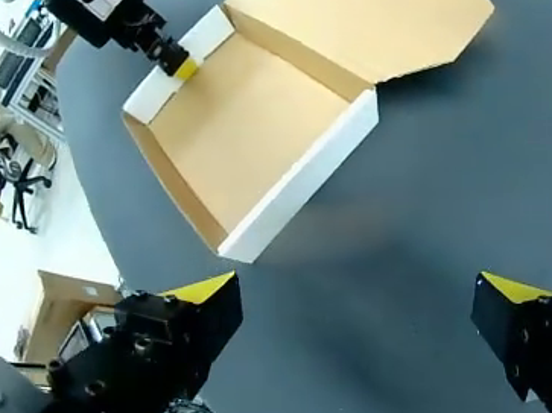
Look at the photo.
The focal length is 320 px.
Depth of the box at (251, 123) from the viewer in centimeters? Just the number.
25.8
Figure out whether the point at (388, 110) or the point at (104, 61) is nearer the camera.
point at (388, 110)
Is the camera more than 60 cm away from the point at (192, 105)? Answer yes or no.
no
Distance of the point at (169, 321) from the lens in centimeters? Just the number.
7.7
